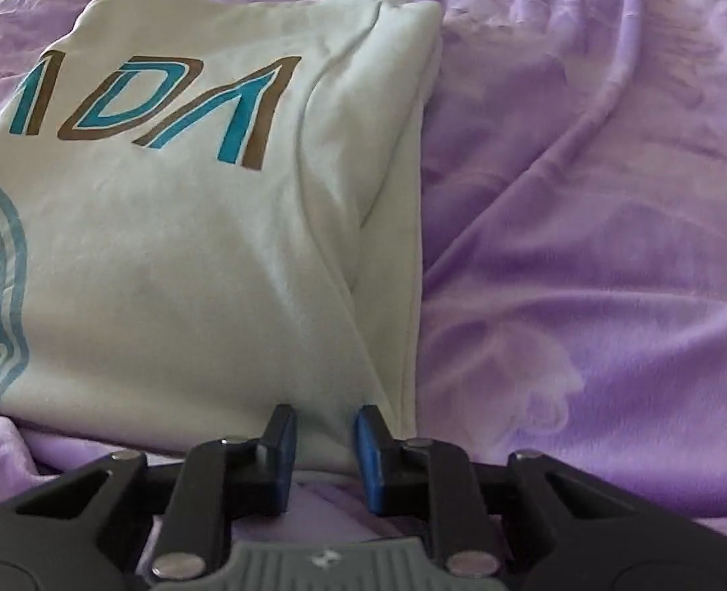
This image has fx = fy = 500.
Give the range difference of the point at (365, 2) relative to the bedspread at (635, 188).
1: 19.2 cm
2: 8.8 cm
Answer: 2
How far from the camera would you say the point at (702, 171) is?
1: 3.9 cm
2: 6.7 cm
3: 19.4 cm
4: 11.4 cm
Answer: 3
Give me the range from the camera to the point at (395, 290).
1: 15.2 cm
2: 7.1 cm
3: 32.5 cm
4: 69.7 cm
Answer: 1
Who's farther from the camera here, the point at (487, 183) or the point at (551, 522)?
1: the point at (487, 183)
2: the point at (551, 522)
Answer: 1
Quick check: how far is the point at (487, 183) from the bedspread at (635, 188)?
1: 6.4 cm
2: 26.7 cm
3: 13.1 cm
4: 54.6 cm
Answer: 1
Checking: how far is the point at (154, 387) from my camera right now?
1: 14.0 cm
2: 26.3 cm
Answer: 1
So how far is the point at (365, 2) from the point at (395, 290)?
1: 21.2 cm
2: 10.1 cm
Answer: 1
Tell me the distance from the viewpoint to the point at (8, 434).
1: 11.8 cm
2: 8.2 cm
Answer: 1
